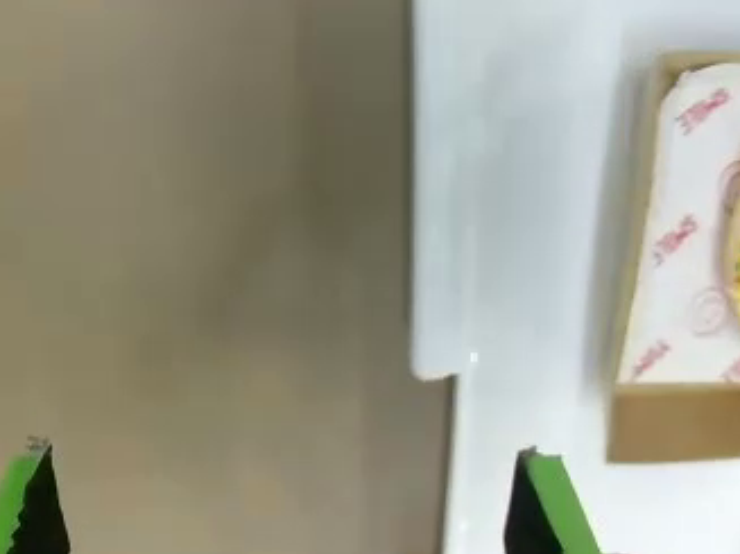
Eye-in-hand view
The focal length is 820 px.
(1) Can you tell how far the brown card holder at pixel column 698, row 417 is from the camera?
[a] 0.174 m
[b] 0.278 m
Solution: b
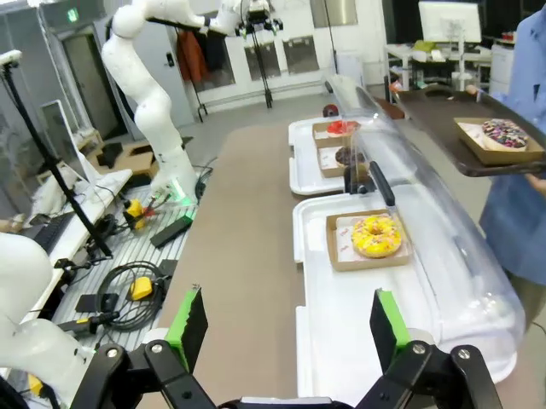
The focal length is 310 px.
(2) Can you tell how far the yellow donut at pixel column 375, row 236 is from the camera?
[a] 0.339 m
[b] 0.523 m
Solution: b
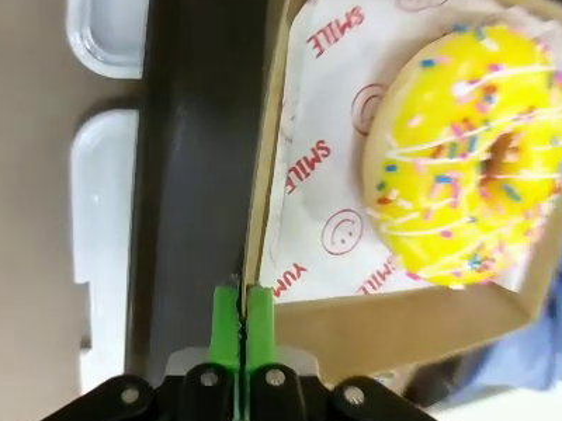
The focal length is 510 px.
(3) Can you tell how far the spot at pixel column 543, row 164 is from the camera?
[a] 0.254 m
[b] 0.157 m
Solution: b
